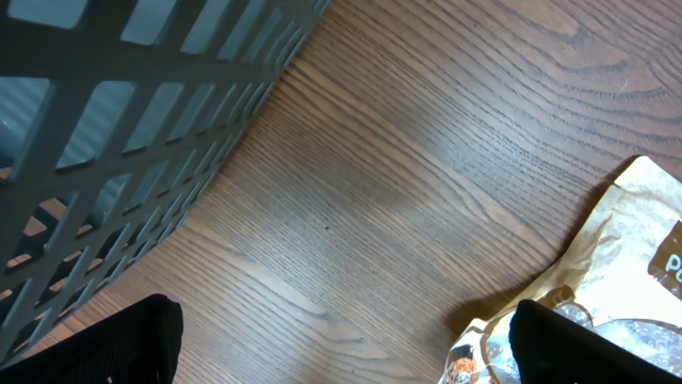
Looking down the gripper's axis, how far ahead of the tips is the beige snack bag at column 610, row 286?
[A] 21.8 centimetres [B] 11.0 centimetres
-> [B]
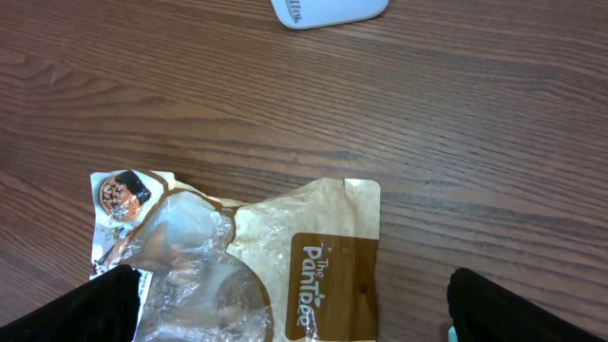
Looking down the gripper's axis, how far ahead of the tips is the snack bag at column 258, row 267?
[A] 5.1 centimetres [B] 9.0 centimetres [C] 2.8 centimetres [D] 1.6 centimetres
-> [B]
